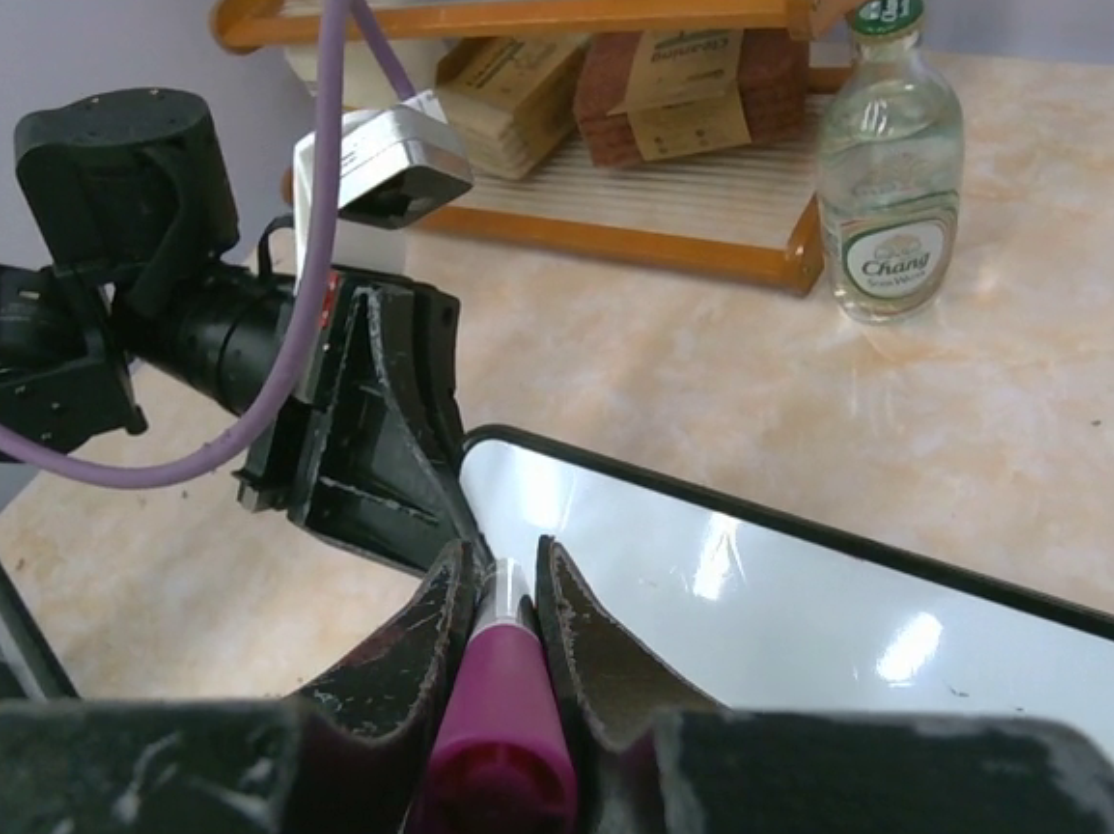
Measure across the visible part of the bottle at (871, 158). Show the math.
Actual size ≈ 6.2 cm
Edges: (819, 158), (962, 158)
Apparent size = 962 - 819 = 143 px
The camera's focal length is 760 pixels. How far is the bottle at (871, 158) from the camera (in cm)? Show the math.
Depth = focal length * actual size / apparent size = 760 * 6.2 / 143 = 33.0 cm
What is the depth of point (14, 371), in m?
0.280
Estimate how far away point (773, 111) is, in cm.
48.1
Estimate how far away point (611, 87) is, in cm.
51.4
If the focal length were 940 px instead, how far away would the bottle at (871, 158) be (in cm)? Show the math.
Depth = focal length * actual size / apparent size = 940 * 6.2 / 143 = 40.8 cm
